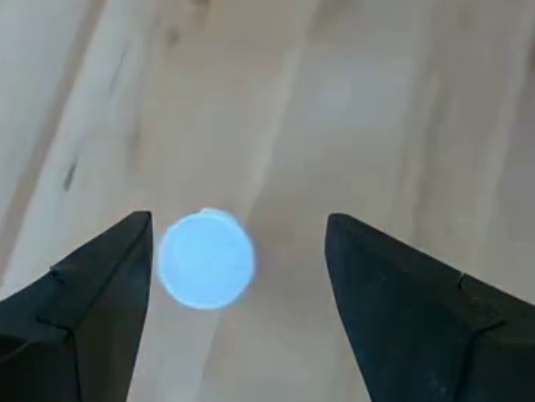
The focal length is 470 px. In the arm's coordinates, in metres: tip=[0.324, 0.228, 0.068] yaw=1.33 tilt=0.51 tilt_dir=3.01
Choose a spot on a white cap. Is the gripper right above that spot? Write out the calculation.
White cap: at (205, 259)
Going straight down, the gripper lands at: (246, 235)
Error right in the picture ≈ -0.012 m
Error up in the picture ≈ -0.006 m
Picture right, in the arm's axes = (cos(yaw), sin(yaw)) = (cos(1.33), sin(1.33)) = (0.238, 0.971)
Picture up, in the arm's axes = (-sin(yaw), cos(yaw)) = (-0.971, 0.238)
Move = error right × picture right + error up × picture up = -0.012 × (0.238, 0.971) + (-0.006) × (-0.971, 0.238) = (0.003, -0.013) m
New position = tip + move = (0.324, 0.228) + (0.003, -0.013) = (0.327, 0.215) m
Distance to move = √(0.003² + (-0.013)²) = 0.013 m
Lined up (within 0.02 m)? 0.013 < 0.02, so yes
